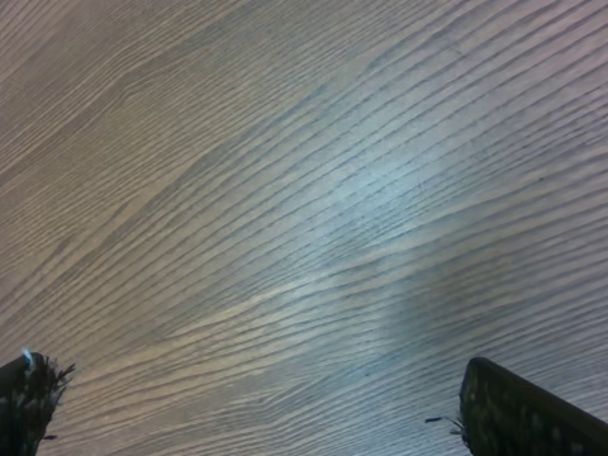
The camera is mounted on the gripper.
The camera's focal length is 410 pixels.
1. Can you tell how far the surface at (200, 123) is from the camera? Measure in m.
about 0.326m
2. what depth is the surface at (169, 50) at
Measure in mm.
about 334mm
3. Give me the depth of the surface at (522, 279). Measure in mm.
about 273mm
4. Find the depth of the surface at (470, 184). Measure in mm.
about 280mm
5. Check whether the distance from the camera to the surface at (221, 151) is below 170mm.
no
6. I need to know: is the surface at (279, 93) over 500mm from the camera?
no
